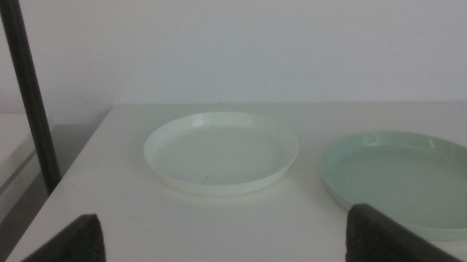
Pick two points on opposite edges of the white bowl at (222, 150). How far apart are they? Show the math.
Actual size: about 19.0 cm
Opposite edges: (143, 153), (298, 153)
Apparent size = 298 - 143 = 155 px
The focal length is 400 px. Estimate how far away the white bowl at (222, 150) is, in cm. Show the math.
Depth = focal length * actual size / apparent size = 400 * 19.0 / 155 = 49.0 cm
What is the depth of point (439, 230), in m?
0.349
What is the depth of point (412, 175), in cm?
46.5
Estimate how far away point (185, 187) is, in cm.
43.4
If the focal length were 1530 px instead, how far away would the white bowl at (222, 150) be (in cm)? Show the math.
Depth = focal length * actual size / apparent size = 1530 * 19.0 / 155 = 187.5 cm
